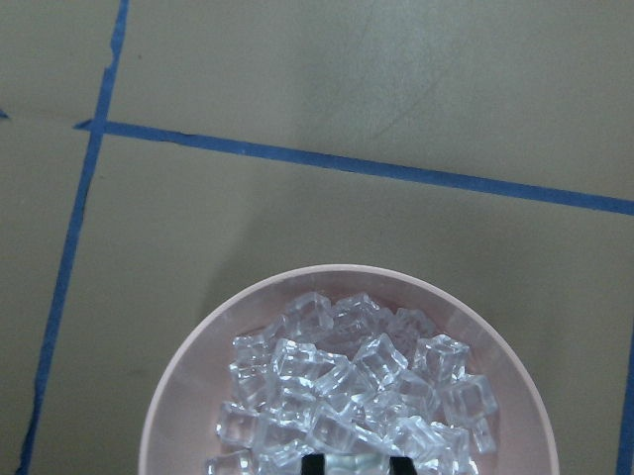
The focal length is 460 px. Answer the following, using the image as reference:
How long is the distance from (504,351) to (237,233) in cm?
19.6

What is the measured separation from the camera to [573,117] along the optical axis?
0.327 meters

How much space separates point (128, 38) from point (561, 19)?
32.5 centimetres

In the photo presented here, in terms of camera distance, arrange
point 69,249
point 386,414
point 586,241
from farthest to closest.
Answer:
point 69,249 > point 586,241 > point 386,414

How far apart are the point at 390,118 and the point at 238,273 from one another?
159mm

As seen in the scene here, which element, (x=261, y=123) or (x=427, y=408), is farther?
(x=261, y=123)

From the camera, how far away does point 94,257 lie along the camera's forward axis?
0.339 meters

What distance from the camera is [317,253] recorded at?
32.9 cm

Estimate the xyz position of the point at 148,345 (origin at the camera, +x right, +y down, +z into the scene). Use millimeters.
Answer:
(-123, 79, 330)

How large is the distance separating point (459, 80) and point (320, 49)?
105 mm

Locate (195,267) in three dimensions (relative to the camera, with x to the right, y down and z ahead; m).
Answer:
(-0.089, 0.023, 0.334)

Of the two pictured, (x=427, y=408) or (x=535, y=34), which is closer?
(x=427, y=408)

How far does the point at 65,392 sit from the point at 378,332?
0.764 ft

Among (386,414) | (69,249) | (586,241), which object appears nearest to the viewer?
(386,414)

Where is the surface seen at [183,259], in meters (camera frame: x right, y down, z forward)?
(-0.098, 0.017, 0.335)

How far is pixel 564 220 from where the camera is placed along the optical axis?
1.051ft

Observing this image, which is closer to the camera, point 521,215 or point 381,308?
point 381,308

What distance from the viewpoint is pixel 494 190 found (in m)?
0.325

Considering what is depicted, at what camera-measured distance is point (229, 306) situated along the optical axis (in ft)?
0.756

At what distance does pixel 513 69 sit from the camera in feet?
1.091

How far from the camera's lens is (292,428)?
254 mm

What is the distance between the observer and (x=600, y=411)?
307mm

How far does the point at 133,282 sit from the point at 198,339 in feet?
0.415
